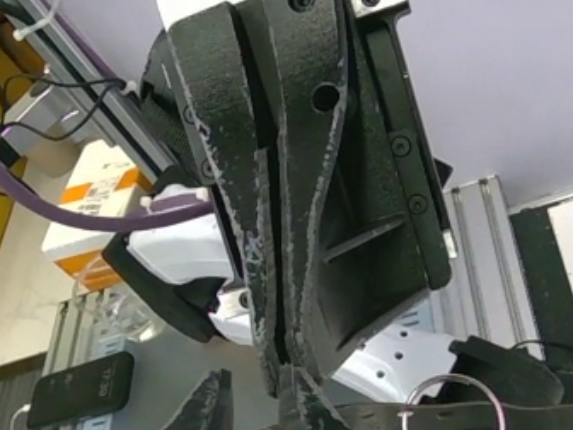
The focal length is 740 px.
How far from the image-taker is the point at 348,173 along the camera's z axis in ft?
0.742

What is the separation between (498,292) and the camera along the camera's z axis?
68.6 centimetres

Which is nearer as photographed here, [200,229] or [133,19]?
[200,229]

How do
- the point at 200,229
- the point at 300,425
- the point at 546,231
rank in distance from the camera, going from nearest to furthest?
the point at 300,425 → the point at 200,229 → the point at 546,231

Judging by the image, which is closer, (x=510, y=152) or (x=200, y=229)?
(x=200, y=229)

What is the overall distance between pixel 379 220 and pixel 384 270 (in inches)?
0.60

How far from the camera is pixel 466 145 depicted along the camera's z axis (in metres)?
0.745

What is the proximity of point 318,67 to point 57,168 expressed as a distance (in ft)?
8.733

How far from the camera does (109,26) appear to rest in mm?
639

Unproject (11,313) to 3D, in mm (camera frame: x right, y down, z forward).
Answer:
(-899, 320, 2343)

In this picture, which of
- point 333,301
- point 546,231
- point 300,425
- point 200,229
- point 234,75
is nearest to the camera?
point 300,425

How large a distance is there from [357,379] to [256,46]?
36.0 centimetres

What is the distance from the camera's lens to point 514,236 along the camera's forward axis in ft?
2.380

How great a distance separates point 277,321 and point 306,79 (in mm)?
76

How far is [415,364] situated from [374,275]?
30.8 centimetres

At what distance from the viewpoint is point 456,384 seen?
1.634 ft

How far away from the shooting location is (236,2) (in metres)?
0.238

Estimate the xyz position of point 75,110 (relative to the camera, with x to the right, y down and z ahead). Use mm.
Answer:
(-189, -93, 664)

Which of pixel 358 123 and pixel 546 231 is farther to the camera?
pixel 546 231

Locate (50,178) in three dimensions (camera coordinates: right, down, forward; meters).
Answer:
(-0.887, -0.134, 2.754)

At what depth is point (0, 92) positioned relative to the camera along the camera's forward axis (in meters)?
2.725

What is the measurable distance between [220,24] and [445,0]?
0.456 m

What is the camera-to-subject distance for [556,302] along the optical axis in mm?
656
